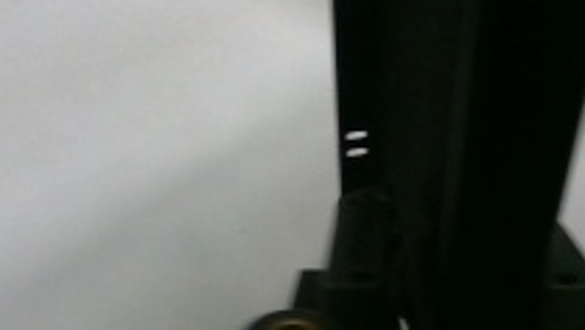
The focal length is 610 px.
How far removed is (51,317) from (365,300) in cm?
15.8

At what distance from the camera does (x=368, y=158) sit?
0.525 feet

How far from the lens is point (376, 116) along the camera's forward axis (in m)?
0.146

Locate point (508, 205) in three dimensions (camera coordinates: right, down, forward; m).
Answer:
(0.019, 0.003, 0.050)

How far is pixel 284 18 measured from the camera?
339mm

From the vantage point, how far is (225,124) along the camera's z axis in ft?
0.910

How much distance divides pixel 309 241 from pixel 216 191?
0.044 meters

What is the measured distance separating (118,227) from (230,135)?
0.064 meters

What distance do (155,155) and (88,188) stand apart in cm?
2.9

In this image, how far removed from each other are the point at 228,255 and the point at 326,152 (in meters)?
0.067

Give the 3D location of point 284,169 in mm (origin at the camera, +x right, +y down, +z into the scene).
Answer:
(-2, 2, 259)

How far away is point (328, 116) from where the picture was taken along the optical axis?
0.928ft

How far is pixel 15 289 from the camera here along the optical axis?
0.710 ft

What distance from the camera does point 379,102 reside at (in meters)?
0.141

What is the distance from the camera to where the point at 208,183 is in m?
0.252

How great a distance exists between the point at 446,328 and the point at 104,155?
22.4 centimetres

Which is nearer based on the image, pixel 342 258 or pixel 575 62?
pixel 575 62

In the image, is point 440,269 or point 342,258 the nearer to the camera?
point 440,269

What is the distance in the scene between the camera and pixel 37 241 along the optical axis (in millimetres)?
231

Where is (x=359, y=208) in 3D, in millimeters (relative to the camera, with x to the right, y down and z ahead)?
(13, 8, 115)
